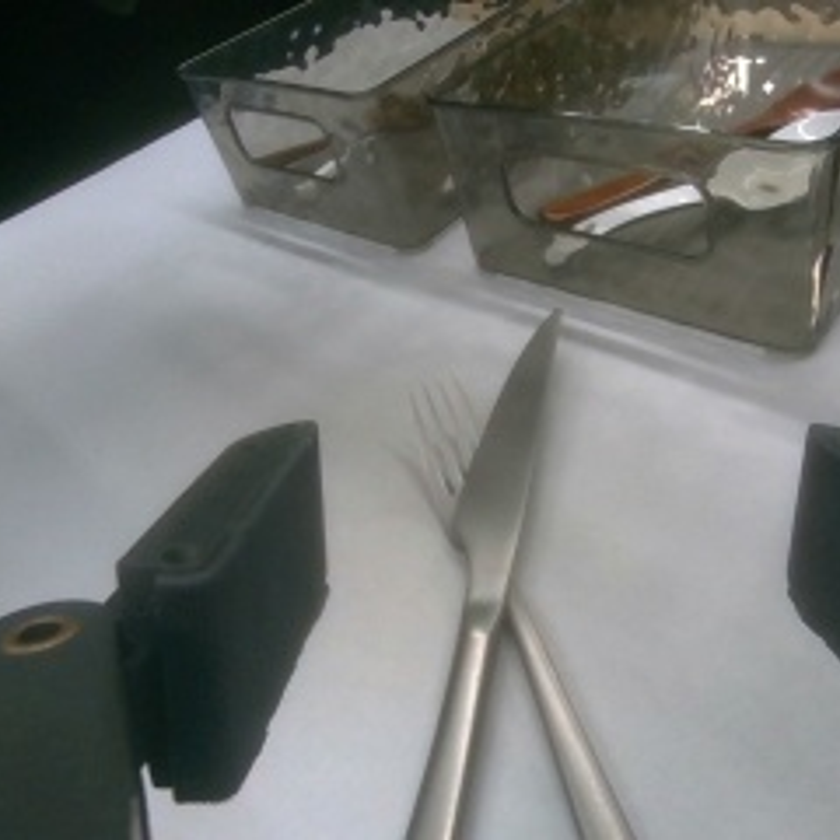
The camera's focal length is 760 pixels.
[request] Going from the blade @ x=498, y=481 to the steel fork @ x=446, y=421, what are the camera-frame left/right, up/down and forward/back distances? (in centimeters)
[reply] left by 1.8 cm, up by 1.8 cm and forward by 3.9 cm
[request] With the gripper camera view in mind, would the blade be narrower than 4 cm?
(a) Yes
(b) No
[reply] a
